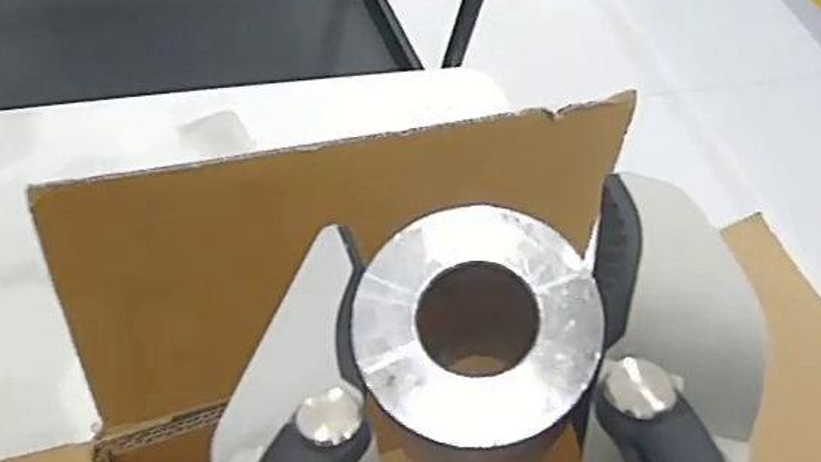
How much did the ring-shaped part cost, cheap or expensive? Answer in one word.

Unknown

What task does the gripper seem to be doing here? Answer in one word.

Grasping

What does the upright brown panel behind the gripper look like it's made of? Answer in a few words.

Corrugated cardboard

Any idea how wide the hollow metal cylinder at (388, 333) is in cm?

3.6 cm

